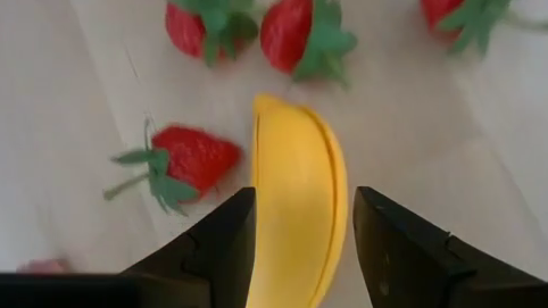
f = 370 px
<question>So how far away from us is the banana at column 296, row 221 in this picture? Answer in cm. Leave out the unit.</question>
<answer>12.4</answer>
<question>Say how much deeper the surface at column 137, row 33 sits than the surface at column 459, row 213. Answer in cm. Leave out the unit.</question>
<answer>3.7</answer>
<question>Distance between the banana at column 296, row 221 and the surface at column 342, row 78 please
Answer in cm. Leave out the unit.</question>
<answer>5.8</answer>
<question>Tell which is farther away: the surface at column 124, row 150 or the surface at column 342, row 78.</question>
<answer>surface at column 124, row 150</answer>
<question>I want to know how far the surface at column 129, row 24 is from the camera. Answer in cm. Leave out the unit.</question>
<answer>17.8</answer>
<question>Please give distance of the surface at column 345, row 65 from the surface at column 249, row 48. Answer in cm. Leave out the unit.</question>
<answer>4.3</answer>
<question>How far off is the surface at column 249, row 48 from whoever took this picture? Answer in cm. Leave out the unit.</question>
<answer>16.3</answer>
